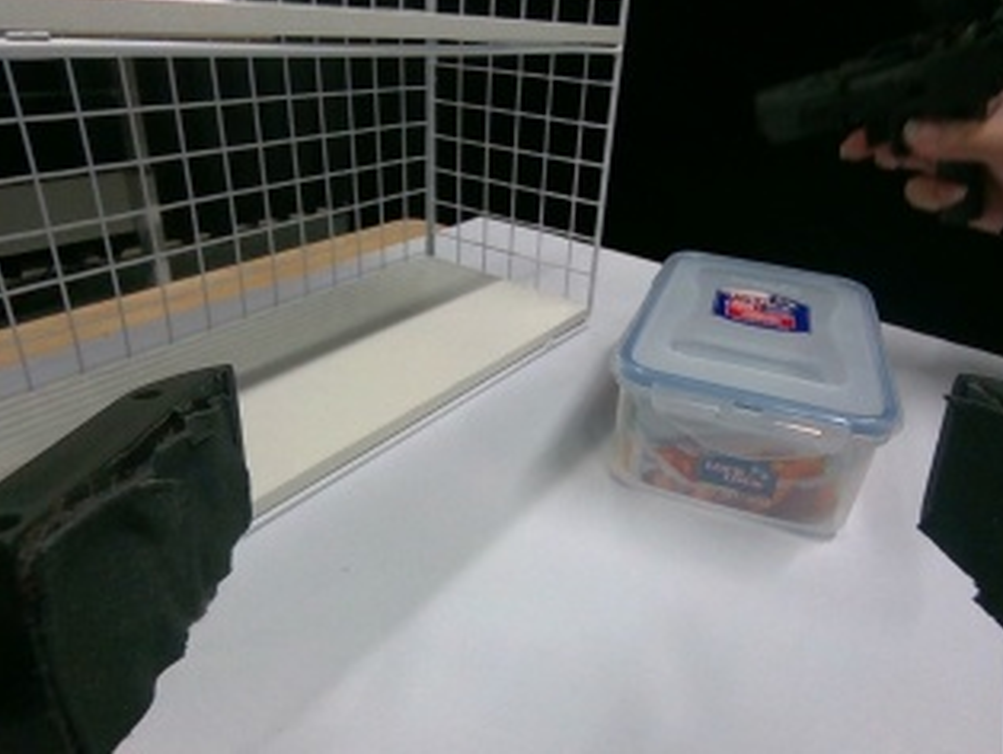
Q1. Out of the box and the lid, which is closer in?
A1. The box

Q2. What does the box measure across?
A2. 4.7 inches

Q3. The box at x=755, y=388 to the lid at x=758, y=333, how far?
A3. 2.3 inches

